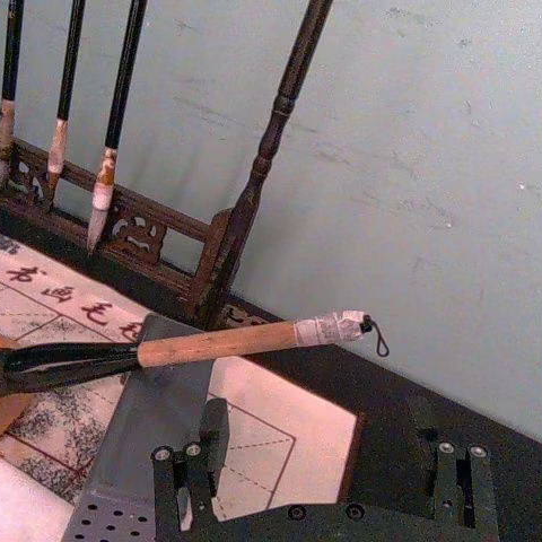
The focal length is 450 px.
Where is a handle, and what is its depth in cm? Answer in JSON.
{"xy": [333, 328], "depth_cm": 20.9}
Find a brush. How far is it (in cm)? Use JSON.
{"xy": [104, 180], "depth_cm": 30.5}
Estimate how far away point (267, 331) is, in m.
0.218
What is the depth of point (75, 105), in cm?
44.4
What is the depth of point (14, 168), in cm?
33.1
